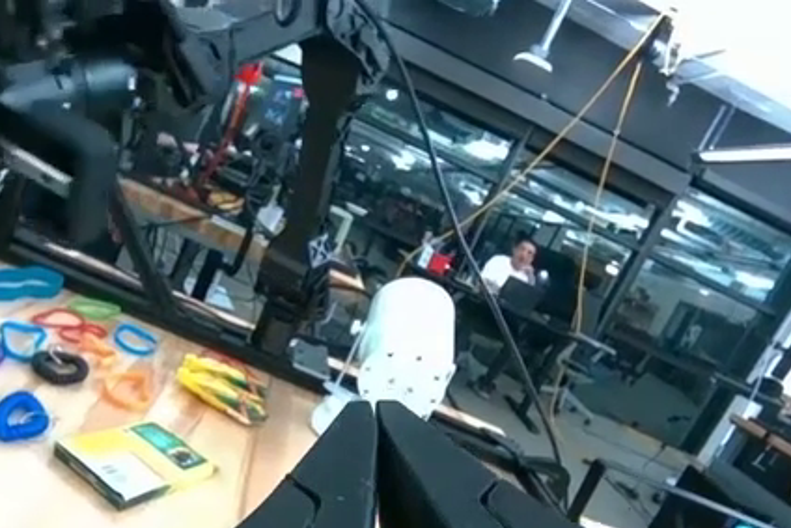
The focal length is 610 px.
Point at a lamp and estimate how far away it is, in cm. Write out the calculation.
Location: (403, 347)
Opposite edges: (354, 347), (444, 391)
Size in the image = √((444 - 354)² + (391 - 347)²) = 100 px
Real size ≈ 11.1 cm
Depth = focal length × real size / size in the image = 610 × 11.1 / 100 = 67.7 cm
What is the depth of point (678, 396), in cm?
412.0
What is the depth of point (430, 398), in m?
0.646
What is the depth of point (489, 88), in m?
3.963
